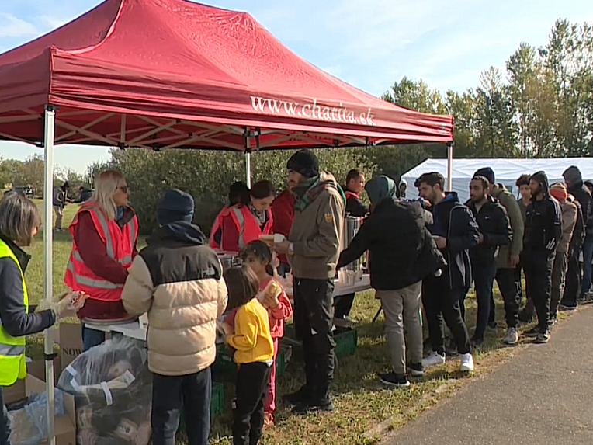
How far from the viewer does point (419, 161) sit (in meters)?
37.0

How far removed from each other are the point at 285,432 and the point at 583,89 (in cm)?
4276

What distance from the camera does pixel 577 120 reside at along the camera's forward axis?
40.3 meters

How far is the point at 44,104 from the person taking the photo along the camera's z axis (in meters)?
3.05

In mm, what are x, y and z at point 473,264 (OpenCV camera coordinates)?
(1769, 418, 5726)

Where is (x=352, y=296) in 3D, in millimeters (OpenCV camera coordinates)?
(627, 819, 6458)

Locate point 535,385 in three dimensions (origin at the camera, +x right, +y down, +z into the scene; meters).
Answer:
(1.97, 1.35, 4.72)

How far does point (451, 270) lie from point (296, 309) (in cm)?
158

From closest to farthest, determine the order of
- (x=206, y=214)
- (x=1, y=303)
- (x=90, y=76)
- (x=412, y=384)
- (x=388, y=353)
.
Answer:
(x=1, y=303) → (x=90, y=76) → (x=412, y=384) → (x=388, y=353) → (x=206, y=214)

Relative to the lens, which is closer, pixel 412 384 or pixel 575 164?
pixel 412 384

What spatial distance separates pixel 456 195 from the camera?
17.5ft

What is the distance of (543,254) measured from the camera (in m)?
5.75

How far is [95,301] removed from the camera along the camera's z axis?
3.61m

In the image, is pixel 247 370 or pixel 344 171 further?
pixel 344 171

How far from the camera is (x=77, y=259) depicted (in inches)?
141

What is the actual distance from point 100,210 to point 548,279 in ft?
14.4

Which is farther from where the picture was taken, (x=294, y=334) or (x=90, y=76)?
(x=294, y=334)

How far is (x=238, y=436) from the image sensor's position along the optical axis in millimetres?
3424

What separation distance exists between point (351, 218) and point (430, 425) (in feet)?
7.06

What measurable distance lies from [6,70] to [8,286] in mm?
1322

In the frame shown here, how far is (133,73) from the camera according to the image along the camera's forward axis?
133 inches

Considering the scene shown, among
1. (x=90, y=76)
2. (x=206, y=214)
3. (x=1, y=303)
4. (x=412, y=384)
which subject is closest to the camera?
(x=1, y=303)

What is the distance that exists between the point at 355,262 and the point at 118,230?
224cm
